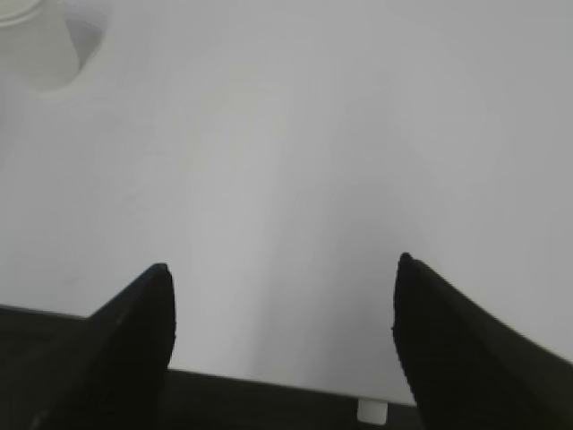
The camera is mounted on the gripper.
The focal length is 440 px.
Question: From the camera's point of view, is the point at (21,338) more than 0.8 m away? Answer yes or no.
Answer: no

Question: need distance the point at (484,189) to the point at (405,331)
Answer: Approximately 0.302 m.

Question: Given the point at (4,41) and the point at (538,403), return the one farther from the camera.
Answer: The point at (4,41).

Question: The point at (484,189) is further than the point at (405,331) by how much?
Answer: Looks like 0.265 m.

